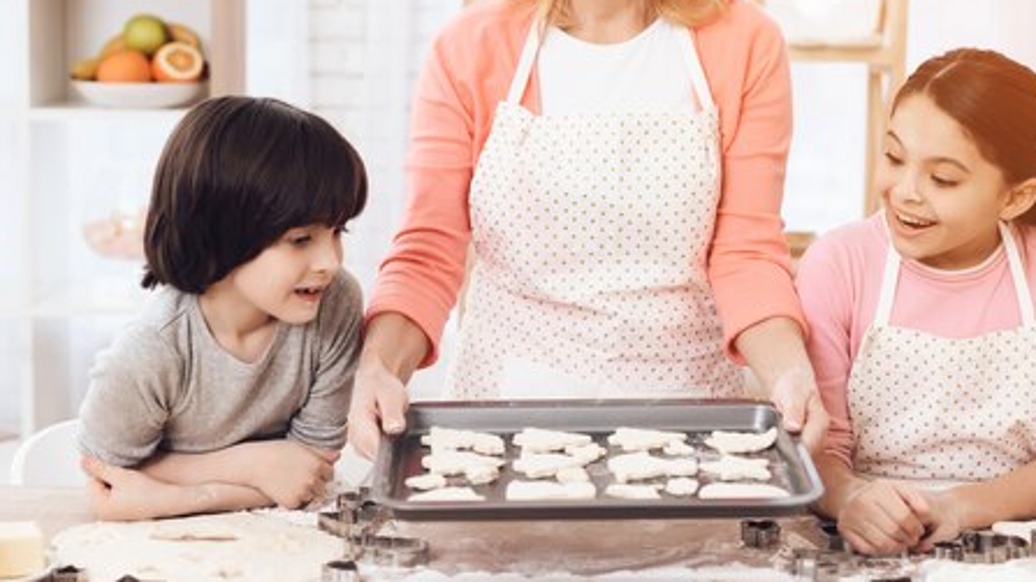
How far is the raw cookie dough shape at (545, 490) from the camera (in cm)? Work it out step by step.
Edge pixels: (505, 490), (596, 490)
Actual size parallel to the image plane ≈ 9.9 cm
Apparent size = 596 - 505 = 91 px
Focal length ≈ 1710 px
Depth = focal length * actual size / apparent size = 1710 * 9.9 / 91 = 186.0 cm
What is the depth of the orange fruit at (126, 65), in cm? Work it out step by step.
Edge pixels: (96, 66), (151, 66)
Actual size parallel to the image plane ≈ 12.9 cm
Apparent size = 151 - 96 = 55 px
Depth = focal length * actual size / apparent size = 1710 * 12.9 / 55 = 401.1 cm
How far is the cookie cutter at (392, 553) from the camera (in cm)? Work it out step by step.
Edge pixels: (362, 547), (429, 553)
Actual size parallel to the image plane ≈ 7.3 cm
Apparent size = sqrt((429 - 362)^2 + (553 - 547)^2) = 67 px
Depth = focal length * actual size / apparent size = 1710 * 7.3 / 67 = 186.3 cm
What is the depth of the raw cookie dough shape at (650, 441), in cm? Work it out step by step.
Edge pixels: (607, 444), (693, 448)
Actual size parallel to the image plane ≈ 10.3 cm
Apparent size = sqrt((693 - 607)^2 + (448 - 444)^2) = 86 px
Depth = focal length * actual size / apparent size = 1710 * 10.3 / 86 = 204.8 cm
